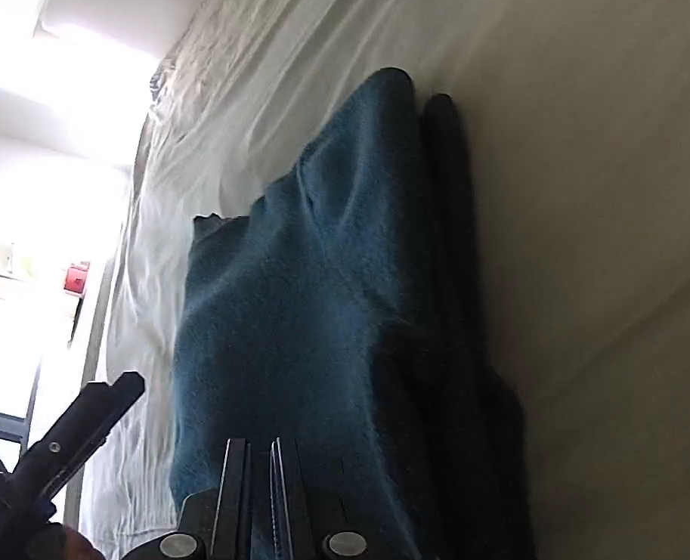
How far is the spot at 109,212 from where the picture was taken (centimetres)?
227 cm.
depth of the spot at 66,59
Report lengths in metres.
1.73 m.
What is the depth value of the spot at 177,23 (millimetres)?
1602 mm.
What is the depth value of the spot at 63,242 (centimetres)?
224 cm.
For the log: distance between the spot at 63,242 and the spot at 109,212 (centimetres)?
32 cm.
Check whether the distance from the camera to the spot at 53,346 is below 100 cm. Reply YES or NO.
NO.
